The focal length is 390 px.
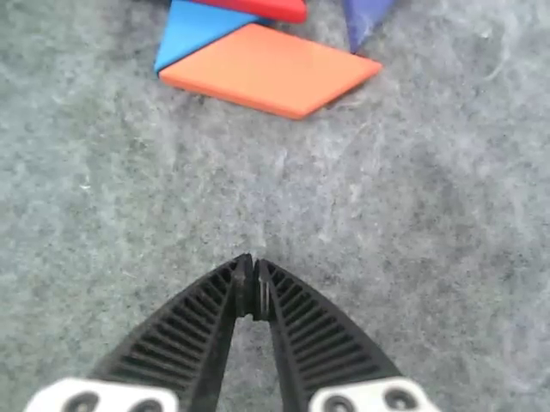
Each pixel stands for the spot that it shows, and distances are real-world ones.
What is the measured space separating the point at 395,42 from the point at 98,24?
0.11m

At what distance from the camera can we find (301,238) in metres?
0.14

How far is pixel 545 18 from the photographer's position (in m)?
0.16

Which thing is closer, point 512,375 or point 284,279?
point 284,279

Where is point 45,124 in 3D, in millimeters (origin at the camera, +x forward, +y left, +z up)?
(127, 73, 25)

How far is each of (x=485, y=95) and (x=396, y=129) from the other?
4.2 centimetres

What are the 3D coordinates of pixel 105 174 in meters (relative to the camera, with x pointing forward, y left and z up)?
(0.130, 0.055, 0.009)

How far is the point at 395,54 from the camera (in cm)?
15.1

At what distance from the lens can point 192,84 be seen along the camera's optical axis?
13.3cm

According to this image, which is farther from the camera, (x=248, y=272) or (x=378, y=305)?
(x=378, y=305)

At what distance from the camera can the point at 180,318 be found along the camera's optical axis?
0.10 meters

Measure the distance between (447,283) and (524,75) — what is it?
92 mm

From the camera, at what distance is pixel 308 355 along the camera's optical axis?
0.09 meters

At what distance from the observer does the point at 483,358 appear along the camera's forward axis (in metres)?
0.15

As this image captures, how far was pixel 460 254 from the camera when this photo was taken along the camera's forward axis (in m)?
0.15

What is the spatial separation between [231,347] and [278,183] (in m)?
0.06

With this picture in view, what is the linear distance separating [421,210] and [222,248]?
0.08 meters

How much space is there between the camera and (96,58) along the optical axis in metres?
0.13

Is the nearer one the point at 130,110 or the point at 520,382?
the point at 130,110

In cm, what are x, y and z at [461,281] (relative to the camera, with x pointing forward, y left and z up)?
(15.1, -7.3, -3.1)

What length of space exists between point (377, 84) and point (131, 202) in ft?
0.33
